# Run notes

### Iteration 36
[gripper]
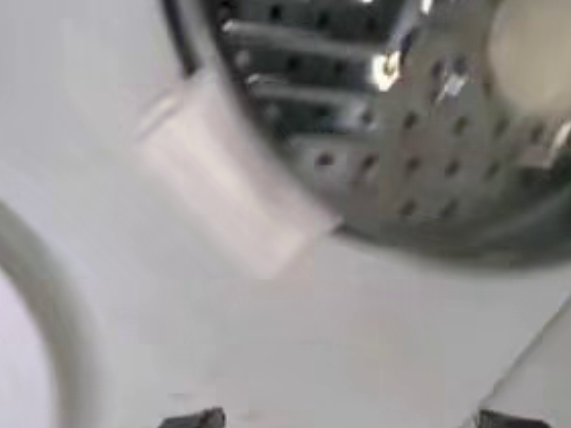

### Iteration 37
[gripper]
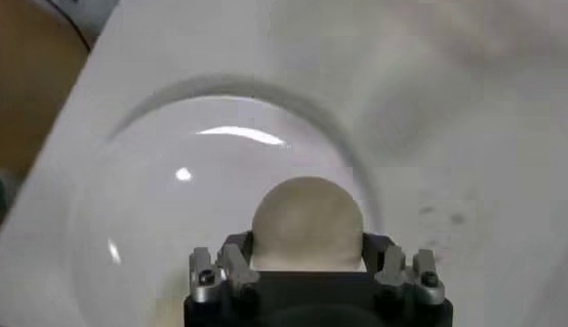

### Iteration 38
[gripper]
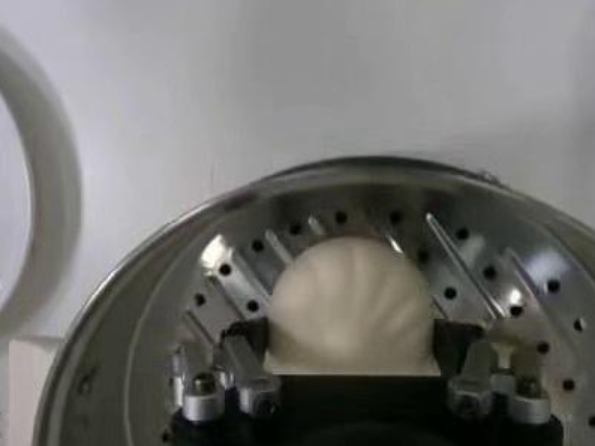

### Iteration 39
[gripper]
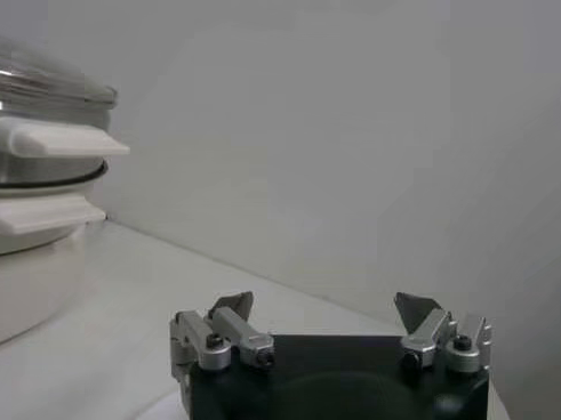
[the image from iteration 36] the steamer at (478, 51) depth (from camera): 363 mm.
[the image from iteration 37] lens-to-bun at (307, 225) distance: 218 mm.
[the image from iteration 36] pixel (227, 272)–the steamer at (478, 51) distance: 230 mm.
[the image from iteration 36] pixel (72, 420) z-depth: 466 mm.
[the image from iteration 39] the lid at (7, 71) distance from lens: 263 mm.
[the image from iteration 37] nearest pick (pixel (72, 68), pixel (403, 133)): Pixel (403, 133).
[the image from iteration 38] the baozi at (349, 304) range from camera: 222 mm.
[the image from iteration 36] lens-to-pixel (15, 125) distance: 443 mm.
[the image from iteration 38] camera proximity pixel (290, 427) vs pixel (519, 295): Pixel (290, 427).
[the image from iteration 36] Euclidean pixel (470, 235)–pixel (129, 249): 237 mm.
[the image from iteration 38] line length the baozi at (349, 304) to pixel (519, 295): 96 mm.
